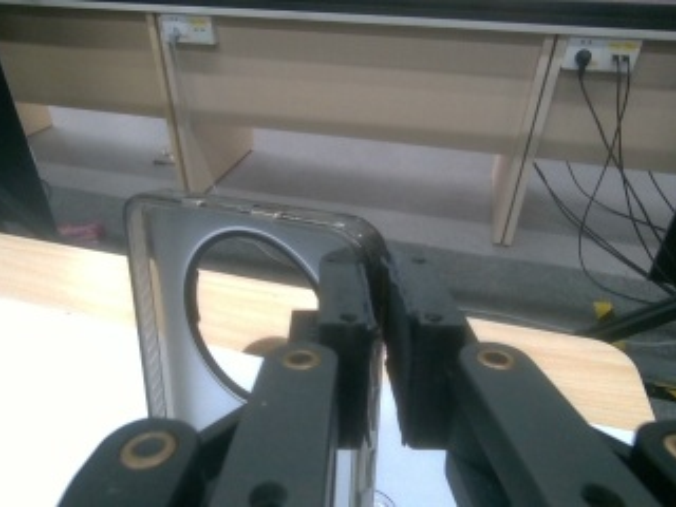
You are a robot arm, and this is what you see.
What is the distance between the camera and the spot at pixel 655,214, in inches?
64.2in
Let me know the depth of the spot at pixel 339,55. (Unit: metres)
1.396m
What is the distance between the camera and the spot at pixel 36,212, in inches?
53.3in
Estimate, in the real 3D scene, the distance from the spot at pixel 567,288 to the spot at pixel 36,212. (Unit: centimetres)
163.6cm
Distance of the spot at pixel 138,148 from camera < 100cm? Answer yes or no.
No
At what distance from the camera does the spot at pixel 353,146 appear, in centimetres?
233.6cm
